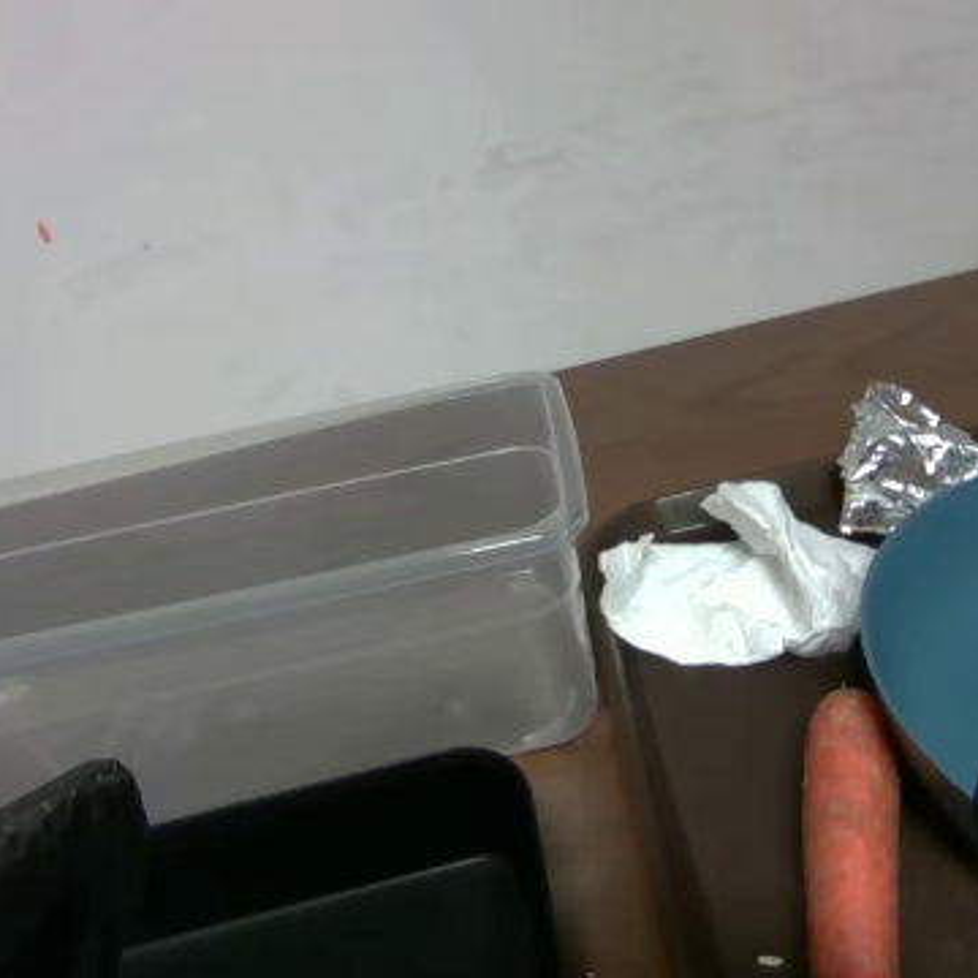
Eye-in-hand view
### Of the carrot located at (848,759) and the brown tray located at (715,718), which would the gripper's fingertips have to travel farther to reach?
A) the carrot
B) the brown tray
B

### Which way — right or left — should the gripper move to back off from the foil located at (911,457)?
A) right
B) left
B

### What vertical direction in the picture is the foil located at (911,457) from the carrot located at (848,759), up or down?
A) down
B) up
B

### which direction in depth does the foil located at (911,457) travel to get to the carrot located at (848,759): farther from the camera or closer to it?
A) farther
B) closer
B

